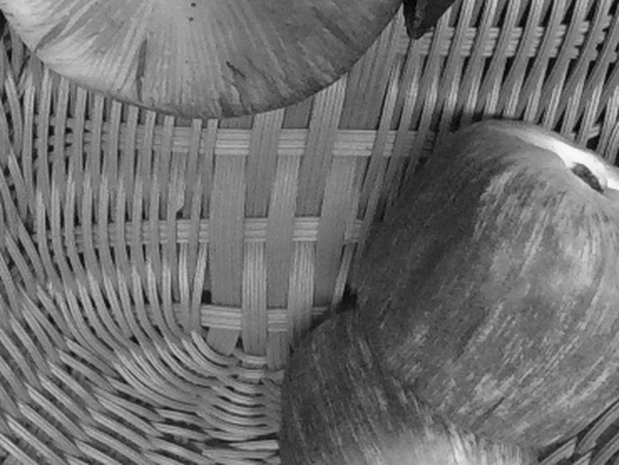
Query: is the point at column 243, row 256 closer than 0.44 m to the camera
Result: Yes.
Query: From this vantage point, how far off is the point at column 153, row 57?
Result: Somewhere near 0.079 m.
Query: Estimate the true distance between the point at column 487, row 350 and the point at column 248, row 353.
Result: approx 0.109 m
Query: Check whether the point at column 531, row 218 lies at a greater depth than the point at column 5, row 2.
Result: Yes.
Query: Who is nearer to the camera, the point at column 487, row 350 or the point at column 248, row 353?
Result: The nearer one is the point at column 487, row 350.
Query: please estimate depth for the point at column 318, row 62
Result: It's 0.082 m away.
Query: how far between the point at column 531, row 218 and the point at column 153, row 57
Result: 0.084 m or so.
